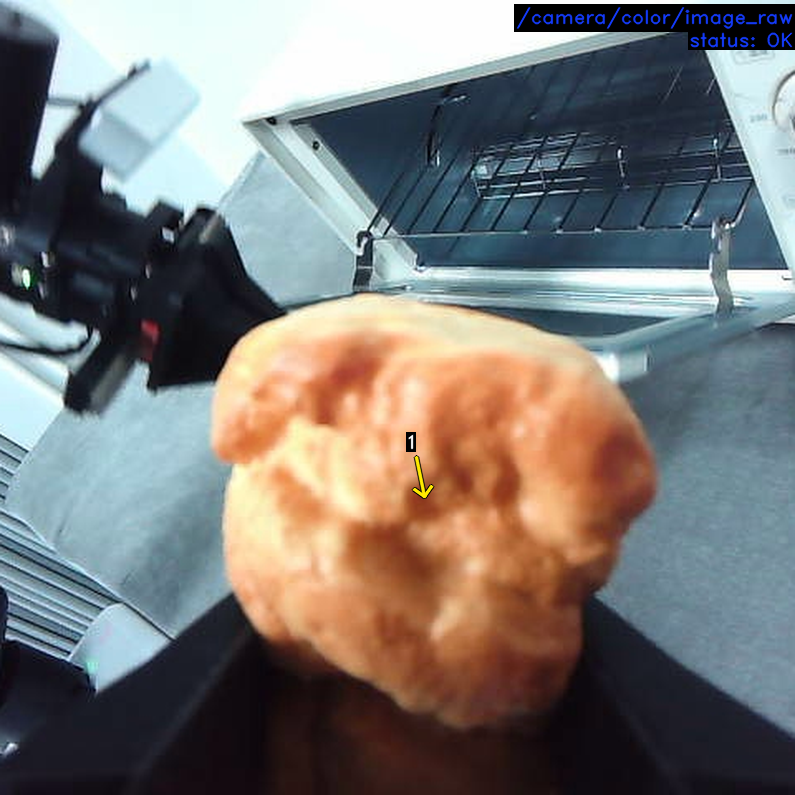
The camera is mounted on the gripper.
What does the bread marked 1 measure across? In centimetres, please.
4.8
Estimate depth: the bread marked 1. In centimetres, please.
7.6
